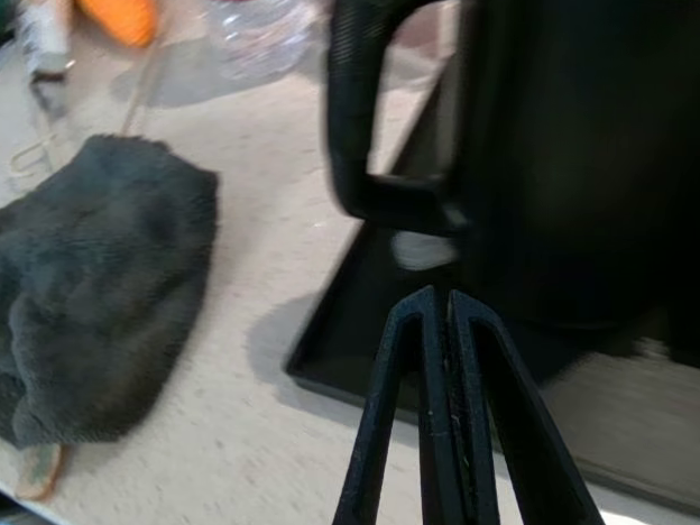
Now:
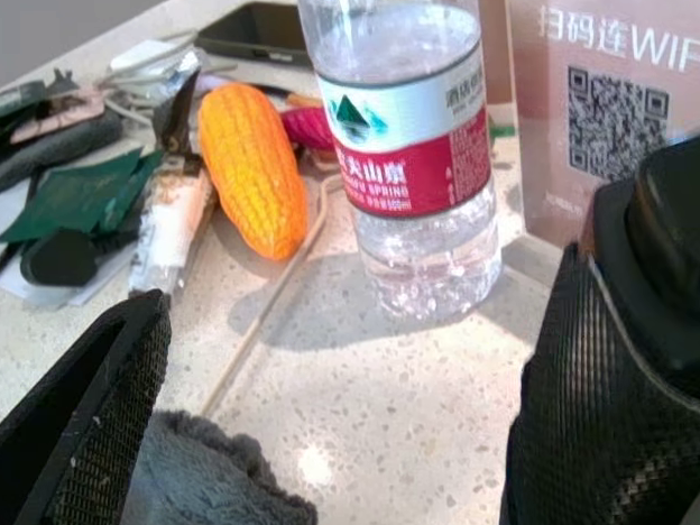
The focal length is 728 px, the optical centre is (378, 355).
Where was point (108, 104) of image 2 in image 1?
out of view
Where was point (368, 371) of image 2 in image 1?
[225, 116]
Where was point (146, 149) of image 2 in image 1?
out of view
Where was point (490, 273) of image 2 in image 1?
[299, 45]
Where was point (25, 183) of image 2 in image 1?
out of view
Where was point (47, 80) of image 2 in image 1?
out of view
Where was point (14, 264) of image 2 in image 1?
out of view
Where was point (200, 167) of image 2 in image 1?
out of view
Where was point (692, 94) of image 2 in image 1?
out of view
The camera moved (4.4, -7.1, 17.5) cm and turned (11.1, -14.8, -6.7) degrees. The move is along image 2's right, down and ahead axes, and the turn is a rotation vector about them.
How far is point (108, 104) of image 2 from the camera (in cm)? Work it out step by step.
In image 1: out of view, so can't triangulate
Depth ≈ 53.3 cm
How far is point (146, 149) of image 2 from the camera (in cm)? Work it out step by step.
In image 1: out of view, so can't triangulate
Depth ≈ 44.6 cm
